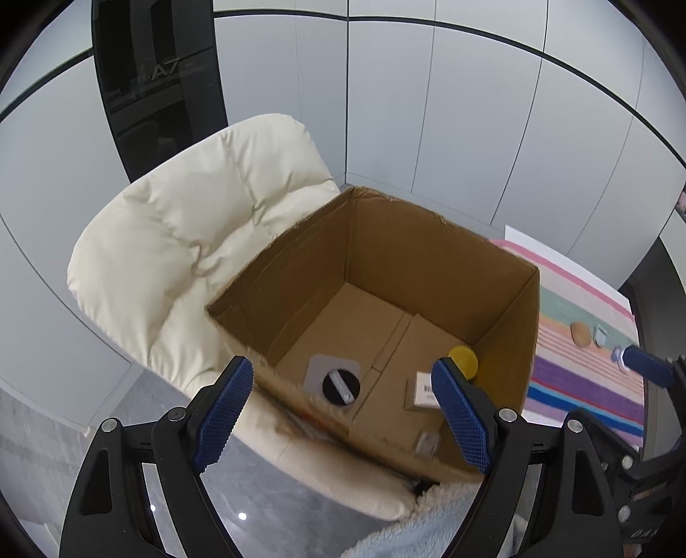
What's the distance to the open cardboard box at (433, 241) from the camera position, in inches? 13.8 inches.
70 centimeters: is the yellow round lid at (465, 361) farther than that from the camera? No.
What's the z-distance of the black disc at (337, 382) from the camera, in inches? 13.9 inches.
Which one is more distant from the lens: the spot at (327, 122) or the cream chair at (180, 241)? The spot at (327, 122).
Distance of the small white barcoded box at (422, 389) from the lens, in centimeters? 34.6 centimeters.
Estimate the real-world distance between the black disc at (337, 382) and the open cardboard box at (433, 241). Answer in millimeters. 240 millimeters.
